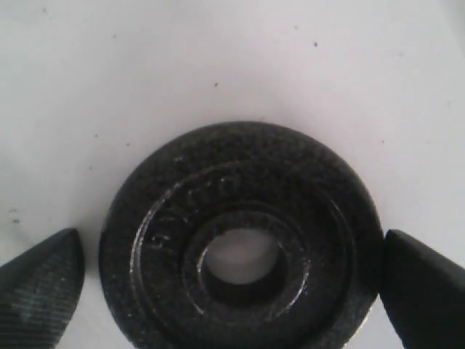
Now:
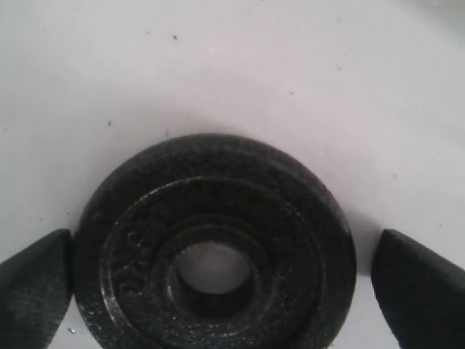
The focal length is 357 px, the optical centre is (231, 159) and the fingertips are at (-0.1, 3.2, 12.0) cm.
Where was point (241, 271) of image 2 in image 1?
[267, 261]
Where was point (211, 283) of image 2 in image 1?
[235, 274]
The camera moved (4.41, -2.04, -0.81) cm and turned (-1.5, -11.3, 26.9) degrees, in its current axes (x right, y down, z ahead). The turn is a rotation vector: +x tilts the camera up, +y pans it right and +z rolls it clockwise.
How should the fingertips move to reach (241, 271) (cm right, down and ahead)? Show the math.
In image 1: (267, 261)
Lens distortion: small
Without the rotation = (267, 261) rotated by (1.5, 11.3, -26.9) degrees = (380, 211)
Shift in x = 380 - 241 = 139 px
Pixels from centre = 380 - 231 = 149 px
Depth = (focal length * move right - pixels from centre * move ahead) / shift = (357 * 4.41 - 149 * (-0.81)) / 139 = (1574.37 - (-120.69)) / 139 = 1695.06 / 139 = 12.2 cm
Right of the camera = (x - centre x) * depth / focal length = (241 - 231) * 12.2 / 357 = 0.3 cm
Down from the camera = (y - centre y) * depth / focal length = (271 - 159) * 12.2 / 357 = 3.8 cm
Offset = (right, down, depth) - fingertips = (0.3, 3.8, 12.2) - (-0.1, 3.2, 12.0) = (0.4, 0.6, 0.2) cm
Between the fingers? yes
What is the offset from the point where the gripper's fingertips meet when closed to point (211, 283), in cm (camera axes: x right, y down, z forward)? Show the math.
In image 1: (235, 274)
Lens distortion: small
Without the rotation = (235, 274) rotated by (1.5, 11.3, -26.9) degrees = (355, 237)
Shift in x = 355 - 211 = 144 px
Pixels from centre = 355 - 231 = 124 px
Depth = (focal length * move right - pixels from centre * move ahead) / shift = (357 * 4.41 - 124 * (-0.81)) / 144 = (1574.37 - (-100.44)) / 144 = 1674.81 / 144 = 11.6 cm
Right of the camera = (x - centre x) * depth / focal length = (211 - 231) * 11.6 / 357 = -0.6 cm
Down from the camera = (y - centre y) * depth / focal length = (283 - 159) * 11.6 / 357 = 4.0 cm
Offset = (right, down, depth) - fingertips = (-0.6, 4.0, 11.6) - (-0.1, 3.2, 12.0) = (-0.5, 0.8, -0.4) cm
Between the fingers? yes
